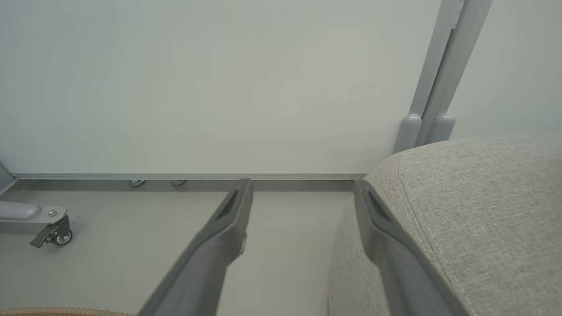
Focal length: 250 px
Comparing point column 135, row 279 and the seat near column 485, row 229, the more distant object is point column 135, row 279.
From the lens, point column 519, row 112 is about 47cm away.
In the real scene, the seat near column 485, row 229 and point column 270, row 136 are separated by 42cm, point to point.
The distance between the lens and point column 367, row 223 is 9cm.
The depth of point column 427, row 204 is 19cm.
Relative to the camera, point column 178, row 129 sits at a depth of 53cm.
